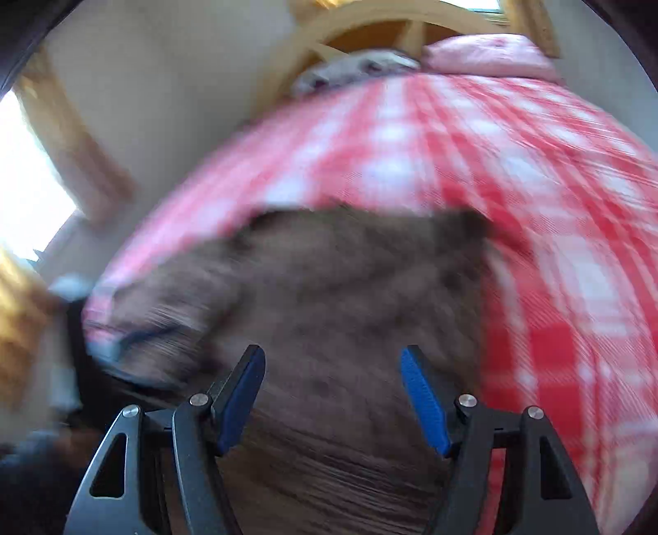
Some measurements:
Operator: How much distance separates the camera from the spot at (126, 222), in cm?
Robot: around 113.9 cm
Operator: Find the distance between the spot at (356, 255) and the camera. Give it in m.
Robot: around 0.190 m
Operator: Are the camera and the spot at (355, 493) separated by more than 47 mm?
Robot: yes
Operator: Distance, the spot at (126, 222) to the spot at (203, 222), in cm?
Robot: around 127.3 cm
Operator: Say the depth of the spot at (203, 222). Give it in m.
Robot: around 0.416 m
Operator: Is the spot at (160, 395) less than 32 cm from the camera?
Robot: yes
